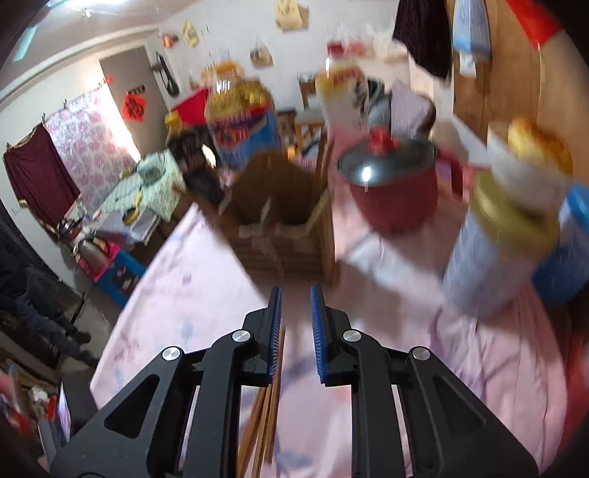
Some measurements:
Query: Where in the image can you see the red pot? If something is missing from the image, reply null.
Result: 390,180
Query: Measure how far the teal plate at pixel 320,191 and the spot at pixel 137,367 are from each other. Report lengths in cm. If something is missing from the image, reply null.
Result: null
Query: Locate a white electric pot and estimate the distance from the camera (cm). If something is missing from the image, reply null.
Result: null
